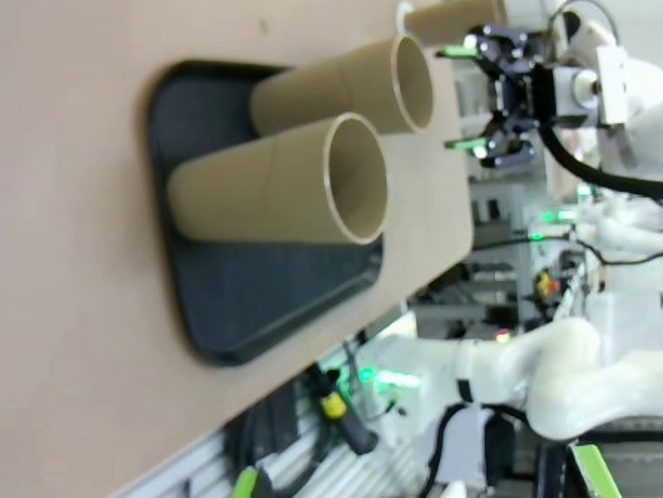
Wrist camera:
Given a 10 cm finger opening, is the cup narrow enough? Yes.
Is the black tray at [246, 293] at a smaller or larger distance from the camera than the cup? Say closer or farther. Farther.
Down or up in the picture: which way must the black tray at [246, 293] go to end up at the cup? Up.
